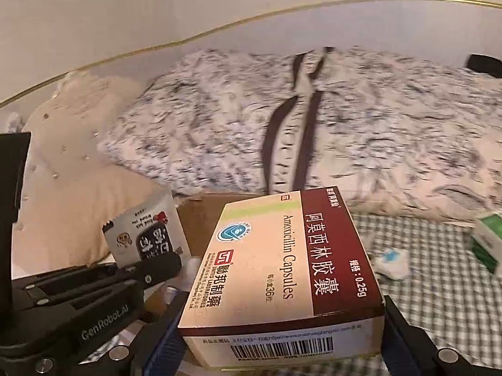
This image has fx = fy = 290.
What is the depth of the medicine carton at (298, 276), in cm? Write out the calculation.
Physical span ≈ 7.0 cm
Endpoints: (191, 288), (372, 269)
Apparent span = √((372 − 191)² + (288 − 269)²) = 182 px
Depth = focal length × physical span / apparent span = 290 × 7.0 / 182 = 11.2 cm
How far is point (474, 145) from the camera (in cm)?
50.0
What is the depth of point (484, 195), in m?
0.480
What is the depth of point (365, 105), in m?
0.662
